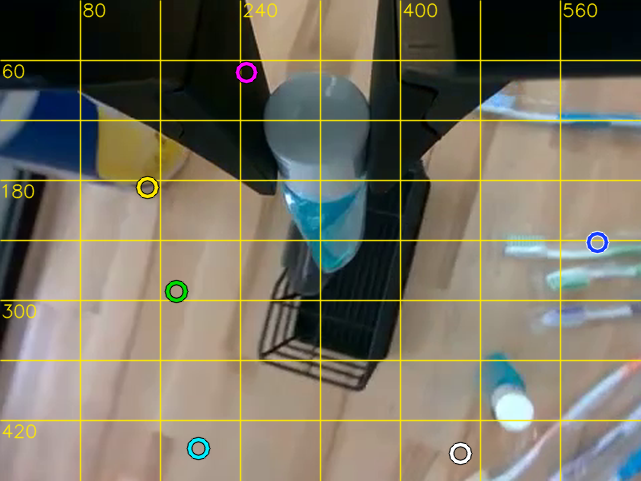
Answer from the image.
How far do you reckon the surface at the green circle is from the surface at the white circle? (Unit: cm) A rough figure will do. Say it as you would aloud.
twenty-nine centimetres
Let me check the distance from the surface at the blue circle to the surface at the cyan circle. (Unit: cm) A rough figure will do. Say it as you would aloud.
thirty-nine centimetres
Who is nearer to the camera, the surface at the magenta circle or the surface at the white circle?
the surface at the magenta circle
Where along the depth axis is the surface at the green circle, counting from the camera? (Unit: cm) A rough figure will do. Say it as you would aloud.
forty-two centimetres
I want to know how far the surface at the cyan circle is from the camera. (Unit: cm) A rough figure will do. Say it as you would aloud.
forty-one centimetres
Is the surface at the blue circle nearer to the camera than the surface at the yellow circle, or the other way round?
the surface at the blue circle
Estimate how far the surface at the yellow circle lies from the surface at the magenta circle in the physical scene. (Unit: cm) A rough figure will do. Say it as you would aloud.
thirty-six centimetres
